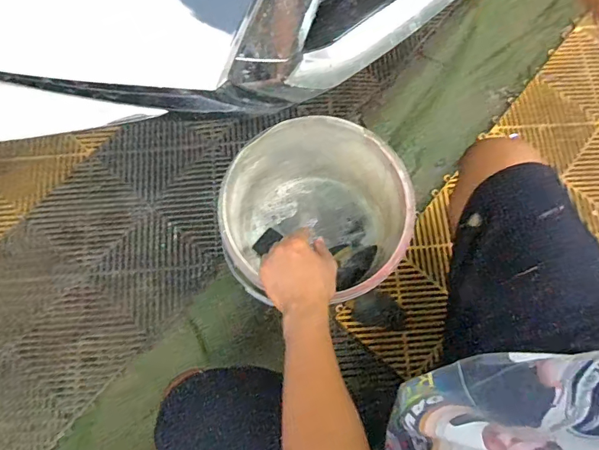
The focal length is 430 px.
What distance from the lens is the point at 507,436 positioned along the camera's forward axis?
1.023ft

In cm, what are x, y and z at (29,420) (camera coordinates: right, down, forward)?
(-53.5, 38.7, 87.4)

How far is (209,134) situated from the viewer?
1004mm

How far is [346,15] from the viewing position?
54.1cm

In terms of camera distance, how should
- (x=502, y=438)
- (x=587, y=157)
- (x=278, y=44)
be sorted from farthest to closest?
1. (x=587, y=157)
2. (x=278, y=44)
3. (x=502, y=438)

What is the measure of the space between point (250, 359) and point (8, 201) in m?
0.638

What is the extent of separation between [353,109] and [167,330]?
25.93 inches

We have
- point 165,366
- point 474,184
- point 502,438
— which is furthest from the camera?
point 165,366

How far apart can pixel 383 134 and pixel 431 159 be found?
129mm

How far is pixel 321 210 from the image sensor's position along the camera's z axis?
0.894 metres

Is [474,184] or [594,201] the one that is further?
[594,201]

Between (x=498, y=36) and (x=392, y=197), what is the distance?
0.648 metres

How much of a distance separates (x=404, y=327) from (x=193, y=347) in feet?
1.438

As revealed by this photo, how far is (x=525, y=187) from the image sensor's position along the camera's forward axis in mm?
604

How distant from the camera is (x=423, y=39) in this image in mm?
1118

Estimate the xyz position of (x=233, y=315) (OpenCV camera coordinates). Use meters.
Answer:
(-0.145, 0.200, 0.956)

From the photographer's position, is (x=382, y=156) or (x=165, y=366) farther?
(x=165, y=366)

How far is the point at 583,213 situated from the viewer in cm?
97.6

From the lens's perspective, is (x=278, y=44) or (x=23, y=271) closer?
(x=278, y=44)

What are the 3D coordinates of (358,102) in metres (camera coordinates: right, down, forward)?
(0.145, -0.300, 1.039)

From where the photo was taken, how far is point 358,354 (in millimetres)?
876

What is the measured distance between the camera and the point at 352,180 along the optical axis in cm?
86.8

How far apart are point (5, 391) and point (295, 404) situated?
73.3cm
